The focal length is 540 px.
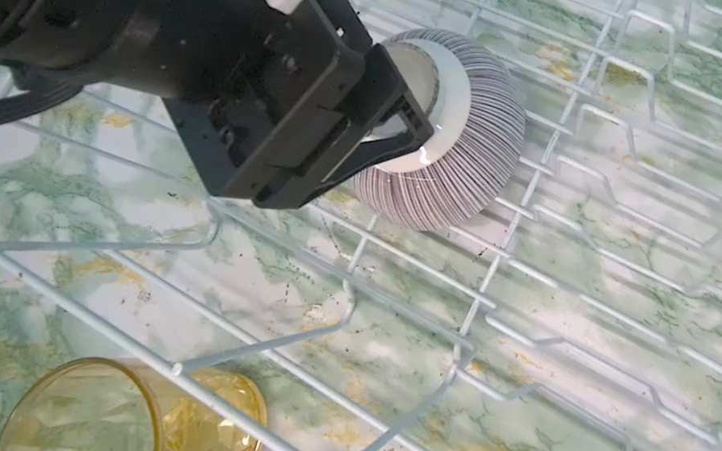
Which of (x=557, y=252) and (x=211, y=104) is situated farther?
(x=557, y=252)

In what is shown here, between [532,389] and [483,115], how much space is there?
0.15m

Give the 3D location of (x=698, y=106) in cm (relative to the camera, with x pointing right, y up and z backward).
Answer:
(19.9, 6.6, -28.0)

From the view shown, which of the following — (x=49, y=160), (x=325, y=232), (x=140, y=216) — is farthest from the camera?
(x=49, y=160)

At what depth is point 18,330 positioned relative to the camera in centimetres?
46.6

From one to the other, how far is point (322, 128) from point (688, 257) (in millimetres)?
213

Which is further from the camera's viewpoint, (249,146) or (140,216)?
(140,216)

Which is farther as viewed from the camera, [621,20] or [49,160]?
[49,160]

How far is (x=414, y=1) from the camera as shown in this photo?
1.250 ft

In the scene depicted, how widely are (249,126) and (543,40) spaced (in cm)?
22.0

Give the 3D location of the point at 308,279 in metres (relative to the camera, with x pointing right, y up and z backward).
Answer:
(-0.028, -0.031, -0.379)

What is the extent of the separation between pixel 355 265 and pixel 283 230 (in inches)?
2.24

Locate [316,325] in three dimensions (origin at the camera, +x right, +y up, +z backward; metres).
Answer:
(-0.022, -0.057, -0.370)

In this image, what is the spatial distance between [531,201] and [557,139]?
4.0 centimetres

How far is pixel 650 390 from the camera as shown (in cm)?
27.2

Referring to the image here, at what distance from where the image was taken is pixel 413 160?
28.0cm

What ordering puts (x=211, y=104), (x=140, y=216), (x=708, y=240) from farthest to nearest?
(x=140, y=216)
(x=708, y=240)
(x=211, y=104)

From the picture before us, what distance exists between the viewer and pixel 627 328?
0.926ft

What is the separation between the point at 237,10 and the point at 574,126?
0.687 ft

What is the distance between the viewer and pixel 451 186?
285mm

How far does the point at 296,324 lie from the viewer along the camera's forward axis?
0.38 metres

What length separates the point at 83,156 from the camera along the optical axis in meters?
0.48

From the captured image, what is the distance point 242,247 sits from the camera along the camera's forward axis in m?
0.40
